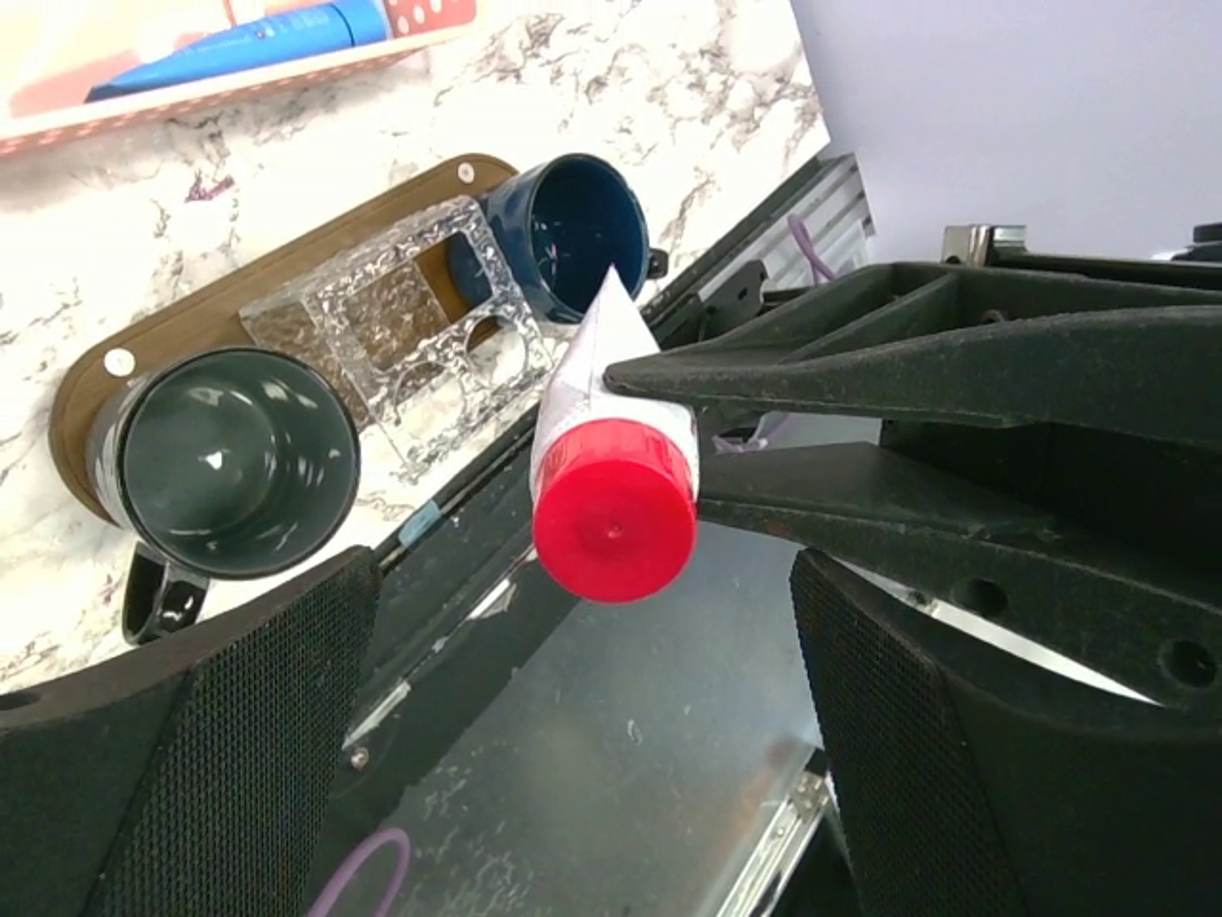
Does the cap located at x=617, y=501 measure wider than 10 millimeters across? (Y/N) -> Y
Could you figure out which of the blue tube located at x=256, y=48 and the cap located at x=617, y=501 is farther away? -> the blue tube
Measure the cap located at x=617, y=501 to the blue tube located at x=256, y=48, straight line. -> approx. 346 millimeters
